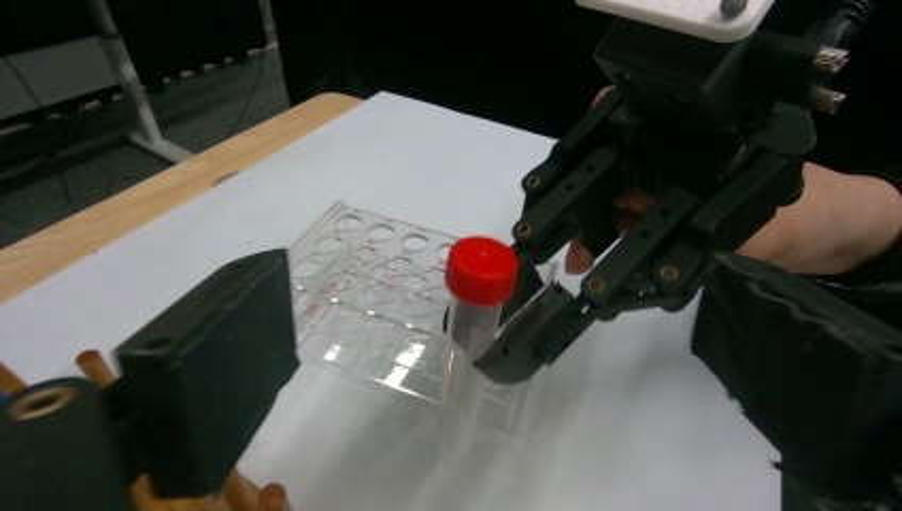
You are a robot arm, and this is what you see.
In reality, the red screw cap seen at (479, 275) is 2 centimeters wide.
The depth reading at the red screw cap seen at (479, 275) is 13 centimeters.
